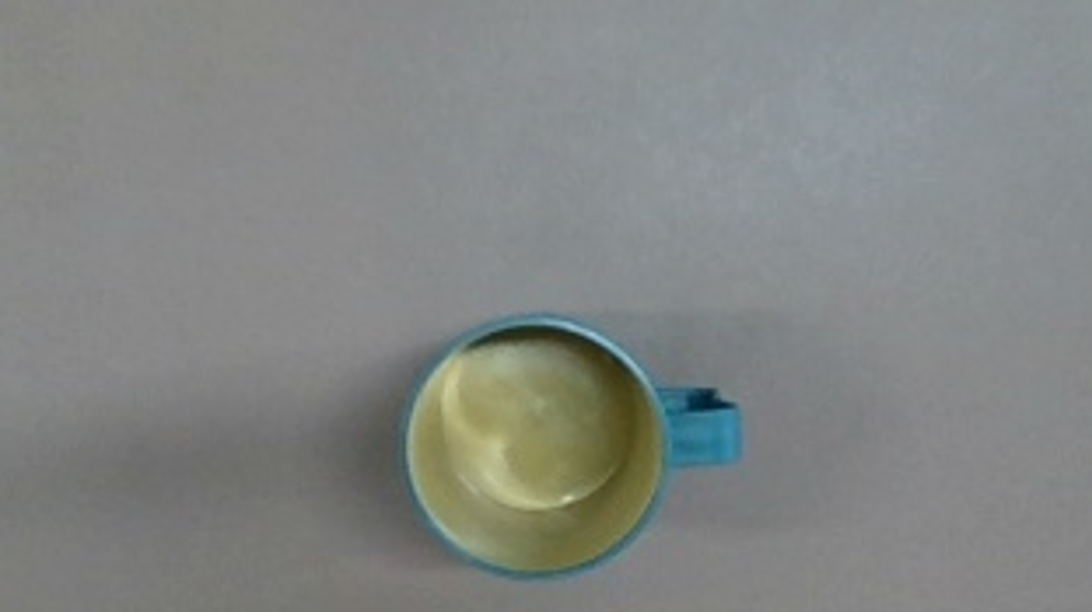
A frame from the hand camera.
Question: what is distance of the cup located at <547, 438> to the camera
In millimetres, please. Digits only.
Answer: 506

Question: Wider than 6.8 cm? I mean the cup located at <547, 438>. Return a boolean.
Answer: true

